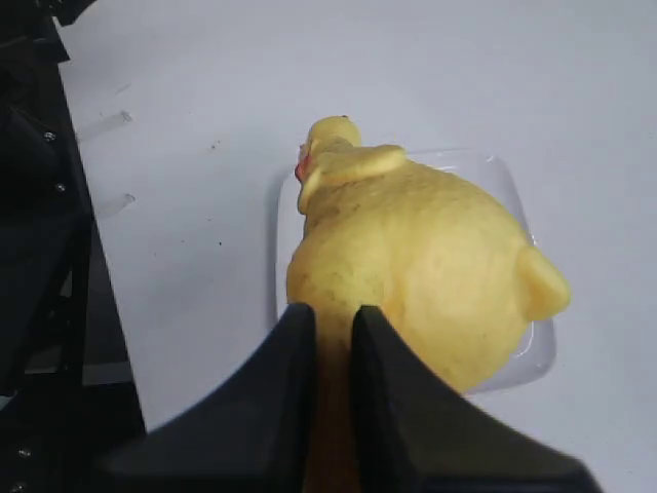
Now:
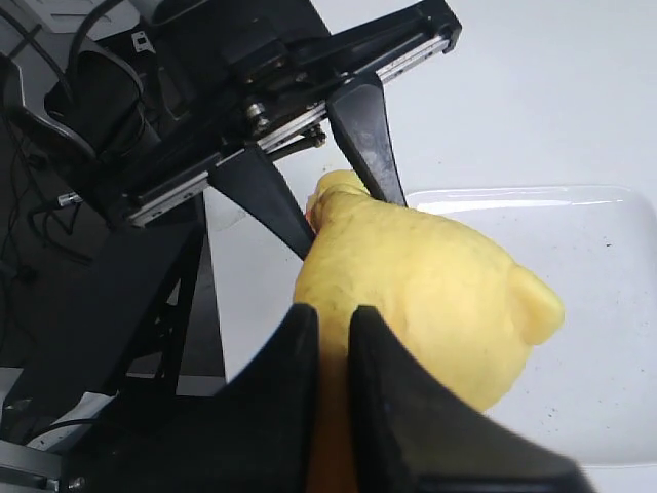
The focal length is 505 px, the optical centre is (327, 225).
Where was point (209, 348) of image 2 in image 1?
[111, 335]
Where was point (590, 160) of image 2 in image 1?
[454, 123]
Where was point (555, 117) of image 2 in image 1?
[423, 84]
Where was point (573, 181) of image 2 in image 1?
[440, 143]
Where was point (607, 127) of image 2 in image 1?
[467, 92]
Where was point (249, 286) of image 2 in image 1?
[146, 269]
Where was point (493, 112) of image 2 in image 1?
[368, 82]
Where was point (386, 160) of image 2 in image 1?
moved
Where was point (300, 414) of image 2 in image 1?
on the gripper
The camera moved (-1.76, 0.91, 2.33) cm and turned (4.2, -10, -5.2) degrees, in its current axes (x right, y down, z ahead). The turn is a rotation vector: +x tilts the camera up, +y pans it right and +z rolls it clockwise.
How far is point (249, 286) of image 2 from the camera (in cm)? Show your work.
Same point in image 1: (146, 269)
Lens distortion: small
Without the rotation = (146, 269) rotated by (-4.2, 10, 5.2) degrees = (235, 292)
Parallax in x = 235 - 249 = -14 px
Pixels from centre = 235 - 327 = -92 px
Depth = (focal length * move right - pixels from centre * move ahead) / parallax = (505 * (-1.76) - (-92) * 2.33) / (-14) = (-888.8 - (-214.36)) / (-14) = -674.44 / (-14) = 48.2 cm
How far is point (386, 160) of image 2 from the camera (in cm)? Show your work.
Same point in image 1: it moved, so can't triangulate
Depth ~ 21.4 cm
